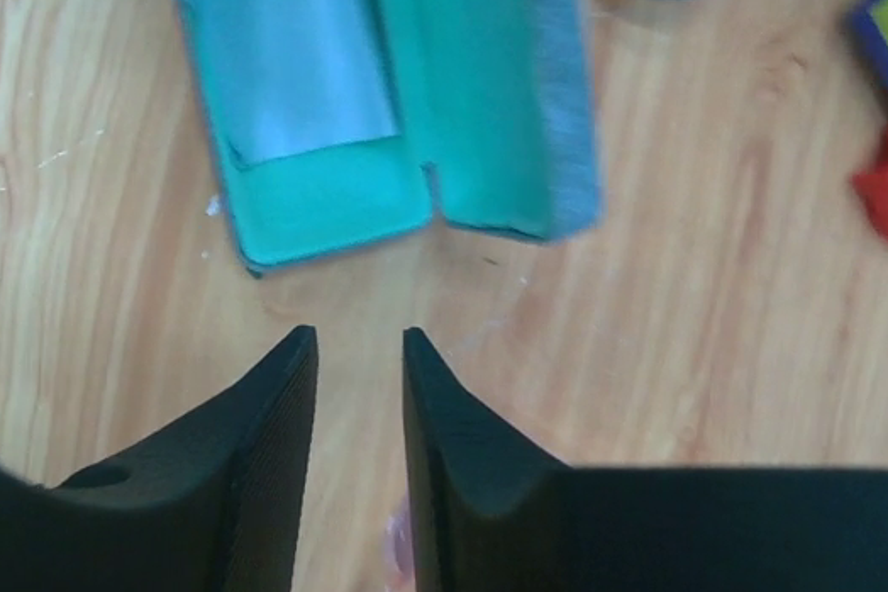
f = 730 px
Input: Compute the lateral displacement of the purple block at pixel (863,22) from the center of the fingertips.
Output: right by 20.8 cm
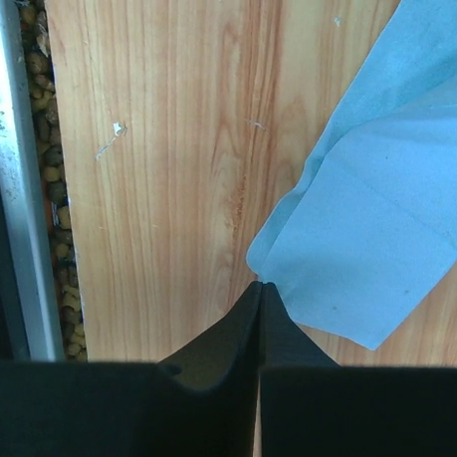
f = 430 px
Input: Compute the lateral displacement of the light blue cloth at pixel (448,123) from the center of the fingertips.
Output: right by 5.8 cm
